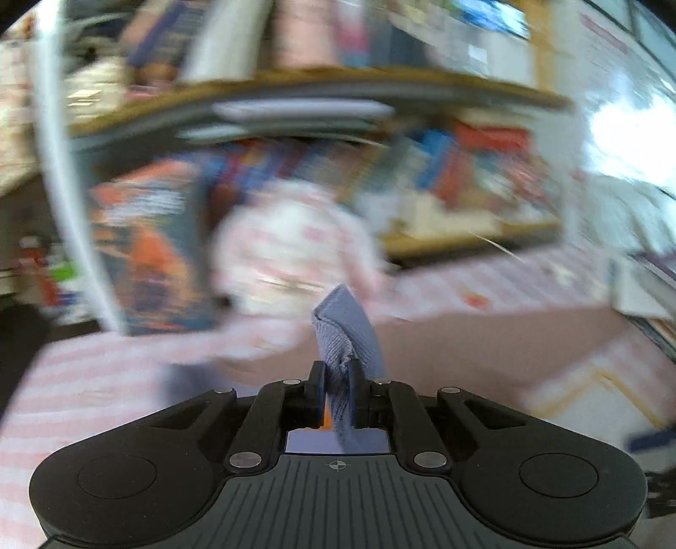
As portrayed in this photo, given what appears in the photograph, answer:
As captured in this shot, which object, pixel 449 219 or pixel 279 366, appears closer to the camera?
pixel 279 366

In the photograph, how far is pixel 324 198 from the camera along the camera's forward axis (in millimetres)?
370

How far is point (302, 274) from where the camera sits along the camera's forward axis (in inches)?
15.36

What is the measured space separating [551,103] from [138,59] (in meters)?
0.766

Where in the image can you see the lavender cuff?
[348, 320]

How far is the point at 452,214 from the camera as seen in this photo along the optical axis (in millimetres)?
527

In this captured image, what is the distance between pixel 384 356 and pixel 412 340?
0.138 ft

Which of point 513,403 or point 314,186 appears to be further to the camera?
point 314,186

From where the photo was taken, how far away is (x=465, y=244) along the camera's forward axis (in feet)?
1.741

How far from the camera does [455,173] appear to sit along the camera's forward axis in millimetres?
532

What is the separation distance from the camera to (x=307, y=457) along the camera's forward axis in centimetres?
6.0

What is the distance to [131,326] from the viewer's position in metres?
0.400

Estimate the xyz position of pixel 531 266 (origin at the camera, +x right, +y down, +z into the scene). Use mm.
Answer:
(335, -42, 475)

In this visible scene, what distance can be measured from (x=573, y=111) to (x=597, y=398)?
1.880 ft

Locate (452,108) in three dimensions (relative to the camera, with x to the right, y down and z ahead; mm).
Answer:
(205, -330, 475)

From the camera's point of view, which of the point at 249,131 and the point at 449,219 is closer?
the point at 249,131

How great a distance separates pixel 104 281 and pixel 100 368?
134 millimetres

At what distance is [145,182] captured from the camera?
1.120 feet
